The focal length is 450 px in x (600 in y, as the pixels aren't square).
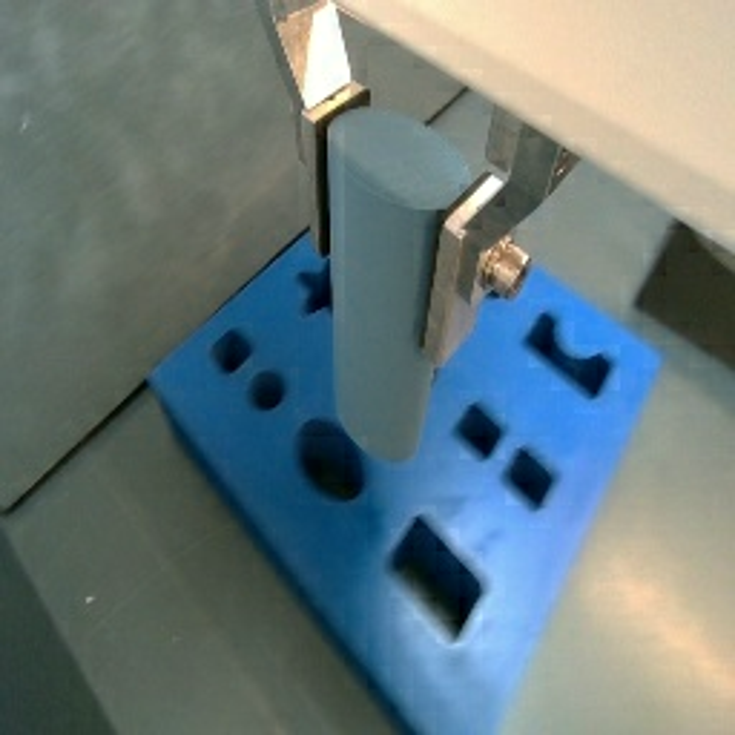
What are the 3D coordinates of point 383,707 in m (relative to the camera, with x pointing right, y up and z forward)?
(0.012, -0.129, 0.227)

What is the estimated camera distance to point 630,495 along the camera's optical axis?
30.0cm

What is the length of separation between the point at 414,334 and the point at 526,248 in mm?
311

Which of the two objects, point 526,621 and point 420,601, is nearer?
point 526,621

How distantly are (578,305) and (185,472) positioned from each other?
282mm

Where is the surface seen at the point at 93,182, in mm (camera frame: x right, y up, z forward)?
(-182, 97, 304)

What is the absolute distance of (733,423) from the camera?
330mm

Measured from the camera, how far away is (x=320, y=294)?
1.072 ft

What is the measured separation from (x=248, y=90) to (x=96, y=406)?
0.221 meters

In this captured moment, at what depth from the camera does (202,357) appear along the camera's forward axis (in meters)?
0.281

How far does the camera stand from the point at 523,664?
205mm

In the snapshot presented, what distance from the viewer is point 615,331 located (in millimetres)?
300

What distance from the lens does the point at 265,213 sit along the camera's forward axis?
0.380 metres

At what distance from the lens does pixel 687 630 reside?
0.262m

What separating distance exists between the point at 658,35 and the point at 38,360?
1.112ft

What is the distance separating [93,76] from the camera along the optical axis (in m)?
0.304

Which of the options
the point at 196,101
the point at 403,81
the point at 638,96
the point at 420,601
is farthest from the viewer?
the point at 403,81

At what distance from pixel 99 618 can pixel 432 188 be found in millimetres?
262

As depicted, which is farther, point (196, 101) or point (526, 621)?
point (196, 101)

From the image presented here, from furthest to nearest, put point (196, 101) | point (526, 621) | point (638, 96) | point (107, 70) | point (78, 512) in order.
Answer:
point (196, 101)
point (107, 70)
point (78, 512)
point (526, 621)
point (638, 96)

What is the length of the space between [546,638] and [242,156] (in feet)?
1.113

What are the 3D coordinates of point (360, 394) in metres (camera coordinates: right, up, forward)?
(0.001, -0.006, 0.162)
